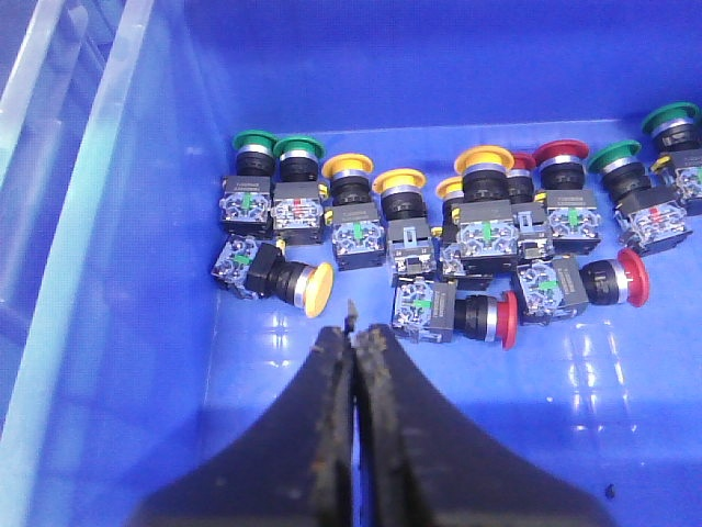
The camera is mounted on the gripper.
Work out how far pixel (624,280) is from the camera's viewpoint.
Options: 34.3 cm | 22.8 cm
34.3 cm
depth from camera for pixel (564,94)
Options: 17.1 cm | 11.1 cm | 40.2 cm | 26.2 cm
40.2 cm
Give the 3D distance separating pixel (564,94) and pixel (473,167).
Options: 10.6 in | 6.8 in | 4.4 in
4.4 in
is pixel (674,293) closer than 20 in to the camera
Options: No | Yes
Yes
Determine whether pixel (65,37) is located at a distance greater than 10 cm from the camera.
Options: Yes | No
Yes
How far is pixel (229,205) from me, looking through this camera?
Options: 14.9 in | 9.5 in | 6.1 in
14.9 in
